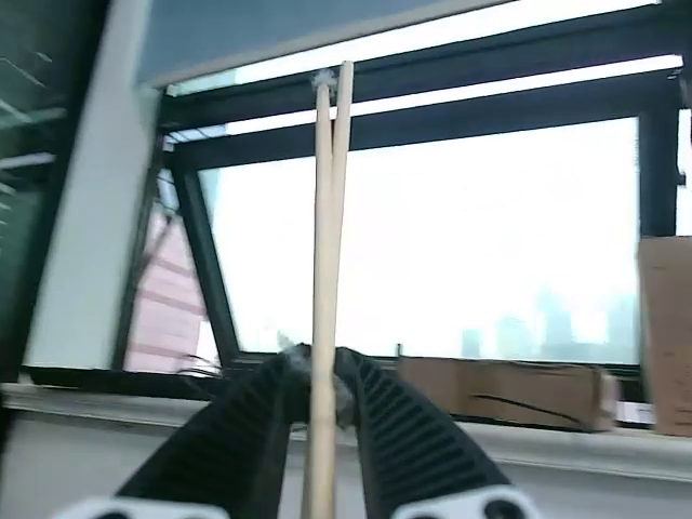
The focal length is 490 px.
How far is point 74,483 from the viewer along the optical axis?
602 millimetres

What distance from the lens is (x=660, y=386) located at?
41.3cm

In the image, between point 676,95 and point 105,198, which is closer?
point 676,95

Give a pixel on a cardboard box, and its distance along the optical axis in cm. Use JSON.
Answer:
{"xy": [507, 390], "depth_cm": 44.6}

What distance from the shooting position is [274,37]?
0.790 meters

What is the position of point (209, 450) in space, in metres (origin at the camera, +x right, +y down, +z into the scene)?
(-0.026, 0.034, 0.087)

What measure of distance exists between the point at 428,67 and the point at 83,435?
0.717 m

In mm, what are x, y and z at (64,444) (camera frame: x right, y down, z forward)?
(-374, 236, 624)

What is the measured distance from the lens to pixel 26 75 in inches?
29.79

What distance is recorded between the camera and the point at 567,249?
2.318 ft

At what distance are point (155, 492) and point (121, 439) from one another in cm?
60.5

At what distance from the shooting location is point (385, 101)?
81.9cm

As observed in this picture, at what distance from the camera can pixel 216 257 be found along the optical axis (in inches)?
36.85

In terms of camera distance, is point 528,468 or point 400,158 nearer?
point 528,468

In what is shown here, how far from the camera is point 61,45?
2.644 feet

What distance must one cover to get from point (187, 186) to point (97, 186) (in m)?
0.169

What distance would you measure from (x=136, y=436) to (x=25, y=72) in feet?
1.921

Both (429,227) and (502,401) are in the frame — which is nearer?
(502,401)
